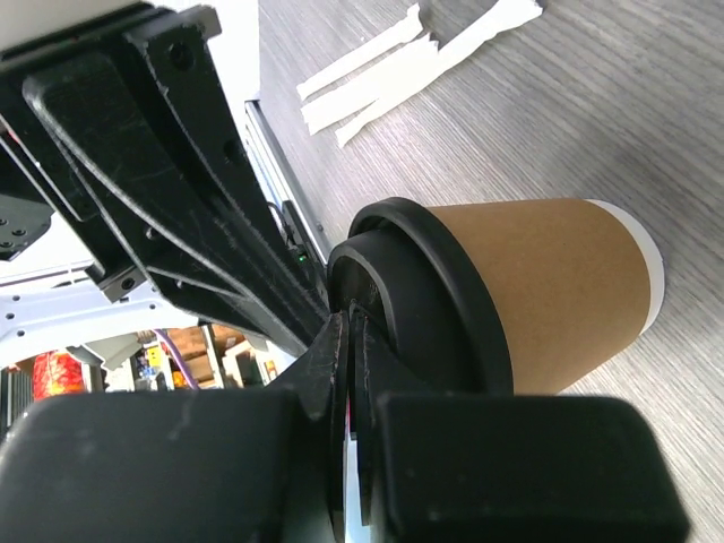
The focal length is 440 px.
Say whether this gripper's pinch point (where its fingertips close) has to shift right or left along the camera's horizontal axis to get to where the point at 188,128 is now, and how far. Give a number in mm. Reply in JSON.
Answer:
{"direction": "left", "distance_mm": 53}

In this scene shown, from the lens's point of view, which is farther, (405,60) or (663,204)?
(405,60)

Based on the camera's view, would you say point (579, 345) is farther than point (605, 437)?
Yes

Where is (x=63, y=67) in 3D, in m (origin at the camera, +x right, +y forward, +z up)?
(-0.082, 0.119, 0.055)

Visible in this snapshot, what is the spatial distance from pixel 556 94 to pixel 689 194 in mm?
66

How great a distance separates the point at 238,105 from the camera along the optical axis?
692 mm

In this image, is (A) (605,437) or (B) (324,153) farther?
(B) (324,153)

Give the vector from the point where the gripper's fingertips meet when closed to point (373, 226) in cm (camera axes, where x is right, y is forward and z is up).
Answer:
(0.6, 0.6, 3.3)

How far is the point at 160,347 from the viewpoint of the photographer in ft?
13.05

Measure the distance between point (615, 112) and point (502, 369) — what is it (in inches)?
4.29

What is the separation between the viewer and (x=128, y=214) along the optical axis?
15.5cm

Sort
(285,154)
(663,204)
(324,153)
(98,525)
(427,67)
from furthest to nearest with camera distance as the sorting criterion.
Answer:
1. (285,154)
2. (324,153)
3. (427,67)
4. (663,204)
5. (98,525)

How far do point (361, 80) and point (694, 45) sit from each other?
22.9cm

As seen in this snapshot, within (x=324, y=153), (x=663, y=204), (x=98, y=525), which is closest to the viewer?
(x=98, y=525)

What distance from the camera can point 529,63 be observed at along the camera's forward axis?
18.7cm

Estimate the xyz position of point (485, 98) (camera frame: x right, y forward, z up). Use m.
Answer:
(0.060, 0.216, 0.084)

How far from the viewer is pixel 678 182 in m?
0.14

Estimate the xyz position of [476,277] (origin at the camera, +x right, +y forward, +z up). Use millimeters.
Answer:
(29, 115, -2)

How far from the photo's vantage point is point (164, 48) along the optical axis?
13.0 centimetres

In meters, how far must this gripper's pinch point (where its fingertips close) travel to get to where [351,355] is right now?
0.04

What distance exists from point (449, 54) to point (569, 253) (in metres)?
0.14

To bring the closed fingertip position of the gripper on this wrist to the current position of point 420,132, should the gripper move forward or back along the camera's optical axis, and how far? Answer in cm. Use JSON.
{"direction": "forward", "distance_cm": 12.5}

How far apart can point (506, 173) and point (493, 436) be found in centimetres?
20.2

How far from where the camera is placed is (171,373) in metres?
3.79

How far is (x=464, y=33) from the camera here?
0.700 feet

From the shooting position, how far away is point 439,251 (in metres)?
0.12

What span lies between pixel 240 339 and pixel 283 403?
4.28 meters
